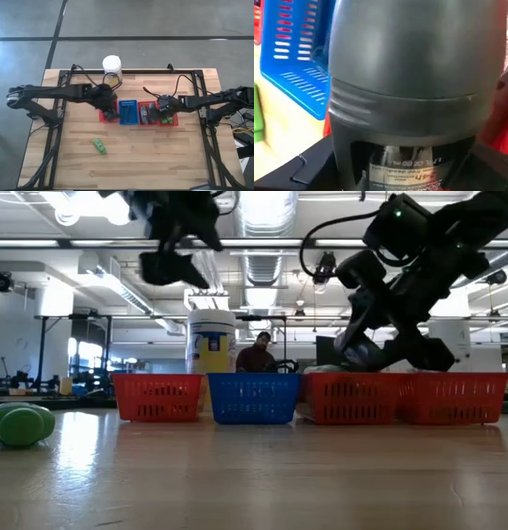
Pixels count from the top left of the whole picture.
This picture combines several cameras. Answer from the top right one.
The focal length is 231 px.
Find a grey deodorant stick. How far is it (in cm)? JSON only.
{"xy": [415, 94], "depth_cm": 5.8}
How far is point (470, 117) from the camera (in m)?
0.064
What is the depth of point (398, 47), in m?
0.055
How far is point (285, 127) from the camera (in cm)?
32.7
